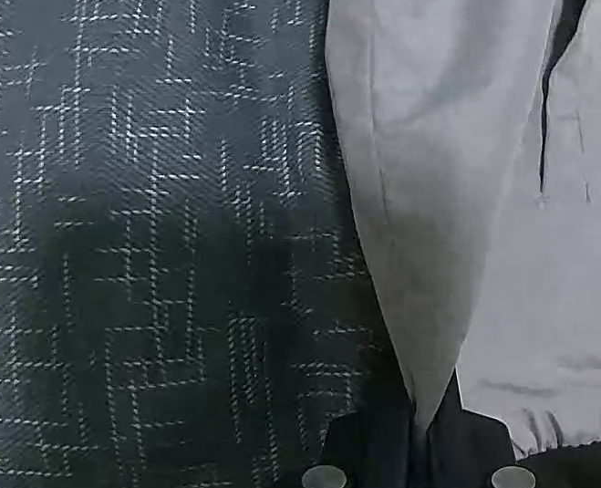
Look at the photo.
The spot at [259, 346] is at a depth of 13.3 centimetres.
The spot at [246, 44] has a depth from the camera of 13.5 centimetres.
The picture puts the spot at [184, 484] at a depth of 12.6 centimetres.
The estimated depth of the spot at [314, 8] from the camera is 14.0 centimetres.
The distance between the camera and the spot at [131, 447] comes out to 12.3 centimetres.
